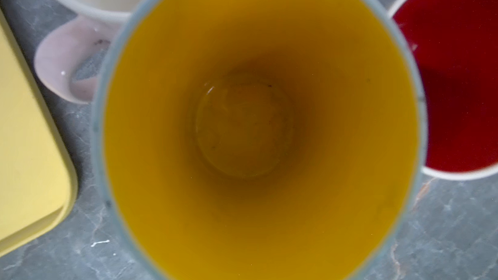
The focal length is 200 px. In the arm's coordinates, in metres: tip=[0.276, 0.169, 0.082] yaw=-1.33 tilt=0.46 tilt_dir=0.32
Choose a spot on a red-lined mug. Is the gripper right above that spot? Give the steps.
Red-lined mug: at (477, 74)
Going straight down, the gripper lands at: (251, 187)
Offset right in the image ≈ 0.120 m
Offset up in the image ≈ 0.074 m
Image right, in the arm's axes = (cos(yaw), sin(yaw)) = (cos(-1.33), sin(-1.33)) = (0.238, -0.971)
Image up, in the arm's axes = (-sin(yaw), cos(yaw)) = (0.971, 0.238)
Move = offset right × image right + offset up × image up = 0.120 × (0.238, -0.971) + 0.074 × (0.971, 0.238) = (0.100, -0.099) m
Target = tip + move = (0.276, 0.169) + (0.100, -0.099) = (0.376, 0.070) m
Length of the move = √(0.100² + (-0.099)²) = 0.141 m
Lined up (within 0.02 m)? 0.141 ≥ 0.02, so no
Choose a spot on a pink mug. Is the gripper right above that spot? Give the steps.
Pink mug: at (68, 68)
Going straight down, the gripper lands at: (251, 187)
Offset right in the image ≈ -0.077 m
Offset up in the image ≈ 0.072 m
Image right, in the arm's axes = (cos(yaw), sin(yaw)) = (cos(-1.33), sin(-1.33)) = (0.238, -0.971)
Image up, in the arm's axes = (-sin(yaw), cos(yaw)) = (0.971, 0.238)
Move = offset right × image right + offset up × image up = -0.077 × (0.238, -0.971) + 0.072 × (0.971, 0.238) = (0.052, 0.092) m
Target = tip + move = (0.276, 0.169) + (0.052, 0.092) = (0.328, 0.261) m
Length of the move = √(0.052² + 0.092²) = 0.106 m
Lined up (within 0.02 m)? 0.106 ≥ 0.02, so no
